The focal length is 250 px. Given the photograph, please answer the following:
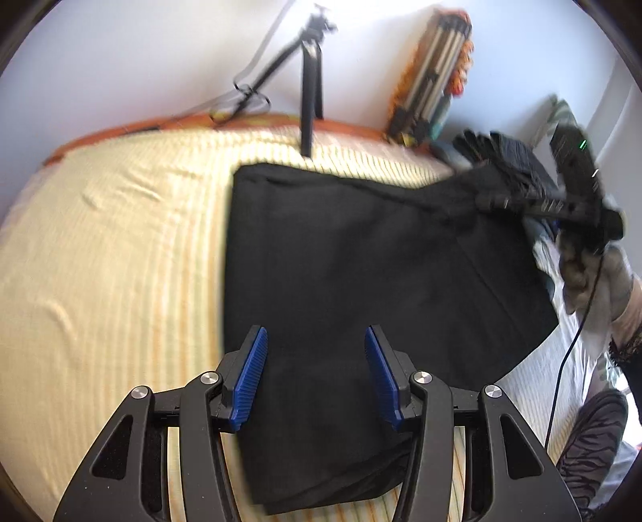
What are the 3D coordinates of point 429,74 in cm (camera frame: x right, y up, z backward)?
(18.8, 32.4, -30.3)

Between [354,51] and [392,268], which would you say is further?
[354,51]

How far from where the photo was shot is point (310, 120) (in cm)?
26.9

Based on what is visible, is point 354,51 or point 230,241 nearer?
point 230,241

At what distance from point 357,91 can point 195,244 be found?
0.381 meters

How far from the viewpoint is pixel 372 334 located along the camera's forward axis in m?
0.104

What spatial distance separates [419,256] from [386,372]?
145 millimetres

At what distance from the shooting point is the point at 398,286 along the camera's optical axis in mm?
182

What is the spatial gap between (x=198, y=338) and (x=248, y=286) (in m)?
0.047

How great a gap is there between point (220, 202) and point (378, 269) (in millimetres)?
144

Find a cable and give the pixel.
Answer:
(559, 380)

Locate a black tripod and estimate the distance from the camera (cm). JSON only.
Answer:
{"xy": [309, 100], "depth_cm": 25.6}

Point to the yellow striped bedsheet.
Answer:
[100, 261]

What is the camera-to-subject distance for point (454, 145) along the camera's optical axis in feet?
1.343

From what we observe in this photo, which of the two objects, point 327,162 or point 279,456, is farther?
point 327,162

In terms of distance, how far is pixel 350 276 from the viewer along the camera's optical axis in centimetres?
17.7

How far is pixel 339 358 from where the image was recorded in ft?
0.460

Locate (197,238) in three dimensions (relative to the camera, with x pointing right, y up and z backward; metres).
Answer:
(-0.093, 0.019, -0.172)

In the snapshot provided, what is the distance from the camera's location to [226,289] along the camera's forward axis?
154mm

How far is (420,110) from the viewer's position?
349 mm
